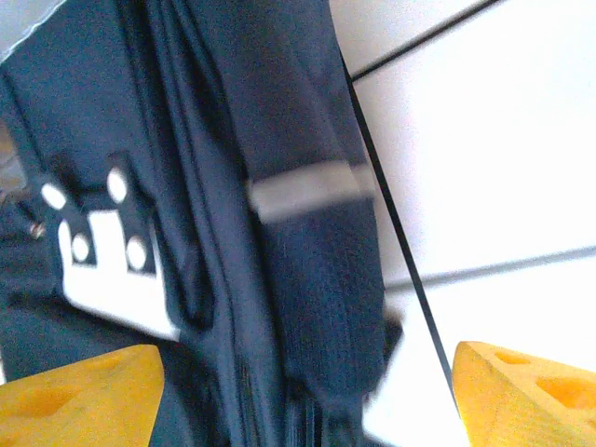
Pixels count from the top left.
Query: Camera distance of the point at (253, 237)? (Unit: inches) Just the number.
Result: 5.4
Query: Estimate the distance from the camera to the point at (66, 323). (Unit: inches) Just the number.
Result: 8.8
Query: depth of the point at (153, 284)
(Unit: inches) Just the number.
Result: 6.8
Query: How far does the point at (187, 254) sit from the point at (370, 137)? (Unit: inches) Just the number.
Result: 3.8
